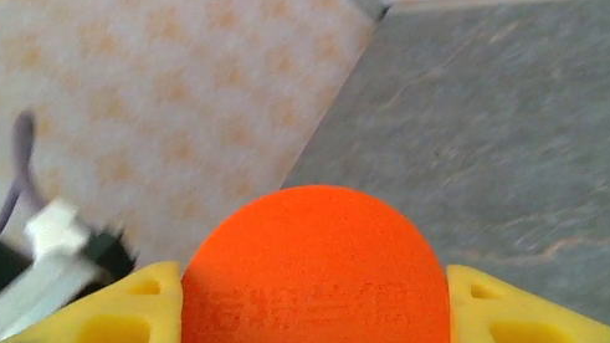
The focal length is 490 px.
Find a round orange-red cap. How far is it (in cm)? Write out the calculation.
Pixel: (314, 313)
Endpoints: (184, 300), (447, 300)
Apparent size = 447 - 184 = 263 px
Actual size ≈ 4.1 cm
Depth = focal length × actual size / apparent size = 490 × 4.1 / 263 = 7.6 cm
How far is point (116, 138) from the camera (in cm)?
71.3
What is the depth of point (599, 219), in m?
0.390
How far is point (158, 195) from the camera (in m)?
0.754
